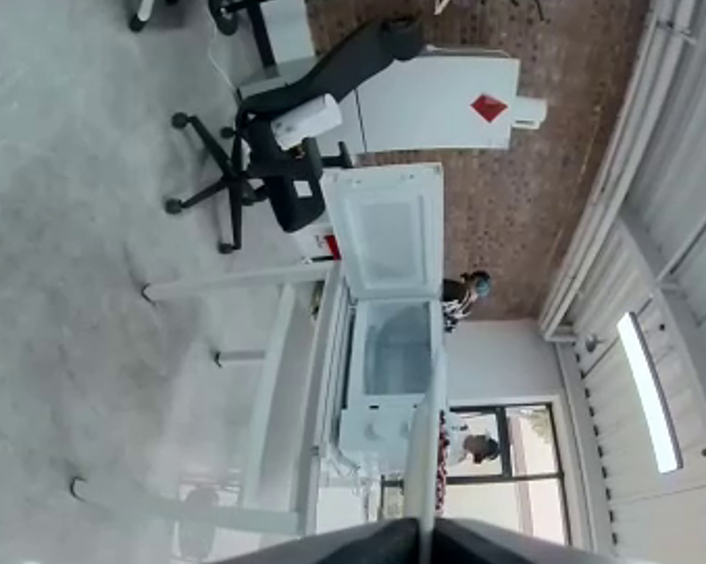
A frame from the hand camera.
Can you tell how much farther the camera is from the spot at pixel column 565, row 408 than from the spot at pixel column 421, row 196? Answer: 206 centimeters
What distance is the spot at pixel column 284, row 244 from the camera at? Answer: 219 centimeters
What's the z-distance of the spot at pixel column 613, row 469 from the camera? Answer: 189 centimeters
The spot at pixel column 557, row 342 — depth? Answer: 314 centimeters
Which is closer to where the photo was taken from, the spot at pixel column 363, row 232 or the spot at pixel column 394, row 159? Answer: the spot at pixel column 363, row 232
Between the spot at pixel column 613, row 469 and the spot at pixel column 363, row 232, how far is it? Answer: 316 centimeters
